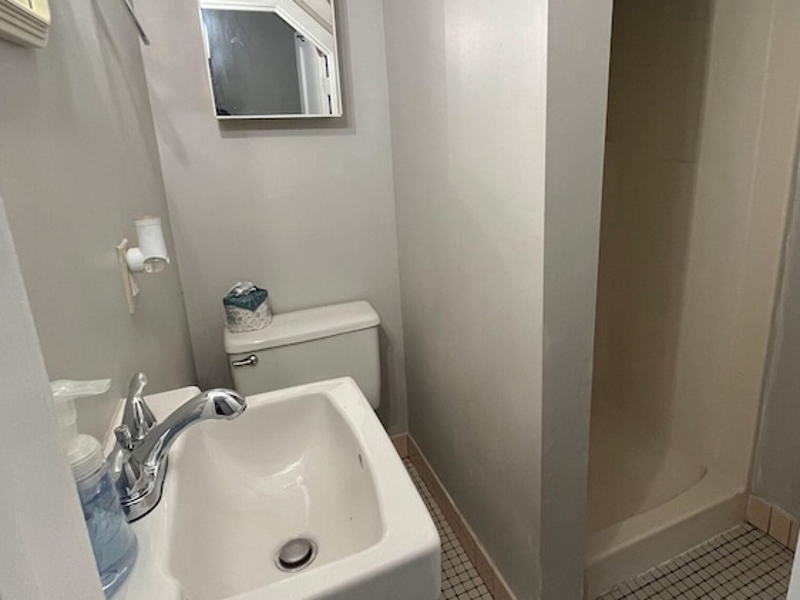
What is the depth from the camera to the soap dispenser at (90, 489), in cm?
55.5
